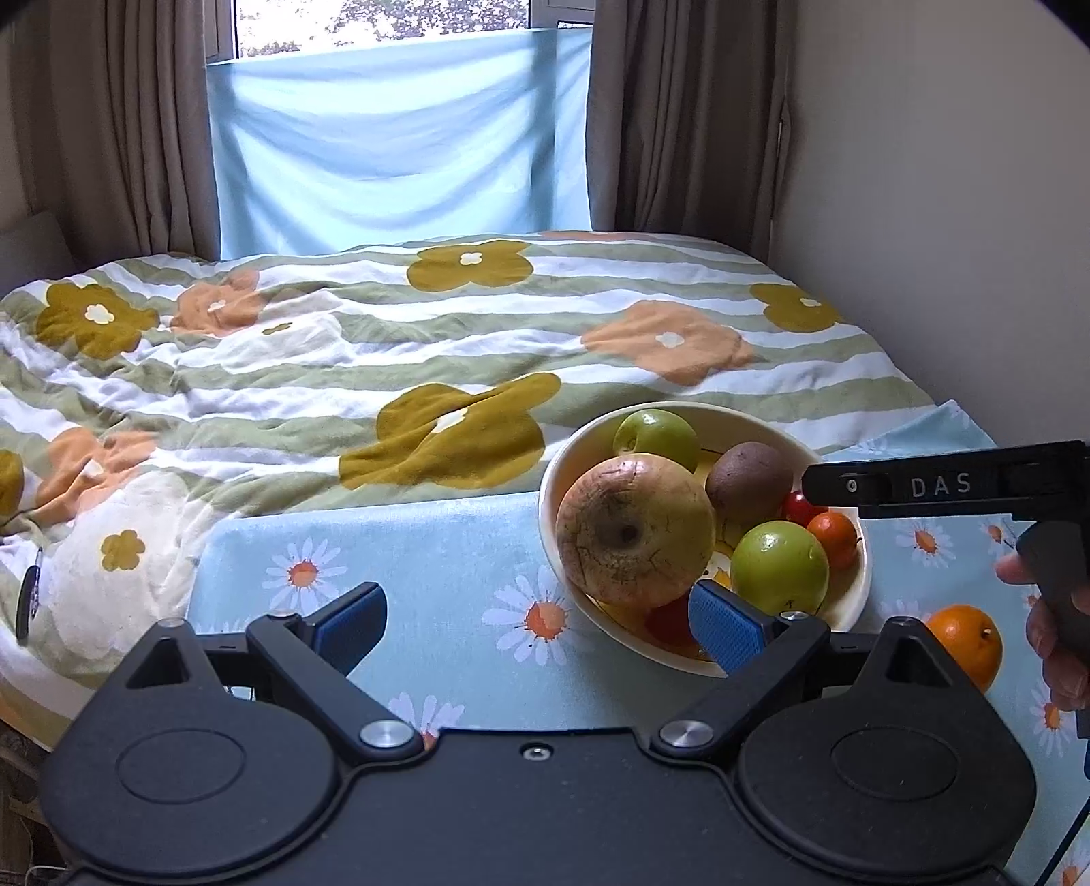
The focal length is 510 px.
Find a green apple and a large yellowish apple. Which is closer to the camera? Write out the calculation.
Green apple: pixel (656, 432), depth ≈ 29.2 cm
Large yellowish apple: pixel (637, 518), depth ≈ 21.0 cm
Depths: 21.0 < 29.2
Answer: large yellowish apple
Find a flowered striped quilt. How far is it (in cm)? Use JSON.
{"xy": [172, 395], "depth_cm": 72.6}
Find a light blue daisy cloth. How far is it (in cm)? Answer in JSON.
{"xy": [486, 644], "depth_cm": 25.0}
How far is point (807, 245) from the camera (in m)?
1.143
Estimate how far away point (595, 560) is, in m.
0.215
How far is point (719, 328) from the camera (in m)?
0.830
